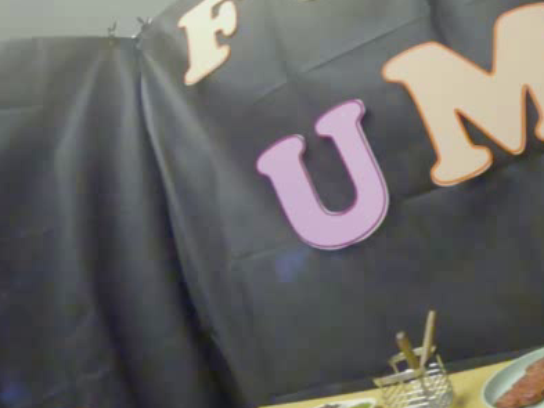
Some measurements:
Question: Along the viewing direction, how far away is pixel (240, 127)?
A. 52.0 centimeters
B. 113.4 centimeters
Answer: B

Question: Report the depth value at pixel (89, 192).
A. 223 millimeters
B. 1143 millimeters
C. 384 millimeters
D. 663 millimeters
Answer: B

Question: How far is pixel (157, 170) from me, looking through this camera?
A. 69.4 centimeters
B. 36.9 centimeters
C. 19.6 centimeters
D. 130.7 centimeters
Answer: D

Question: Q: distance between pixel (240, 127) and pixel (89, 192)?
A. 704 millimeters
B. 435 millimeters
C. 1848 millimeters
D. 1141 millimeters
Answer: B

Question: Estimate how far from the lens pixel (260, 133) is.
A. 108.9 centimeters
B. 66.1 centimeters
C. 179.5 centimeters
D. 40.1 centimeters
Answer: A

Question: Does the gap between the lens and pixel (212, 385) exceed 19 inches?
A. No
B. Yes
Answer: B

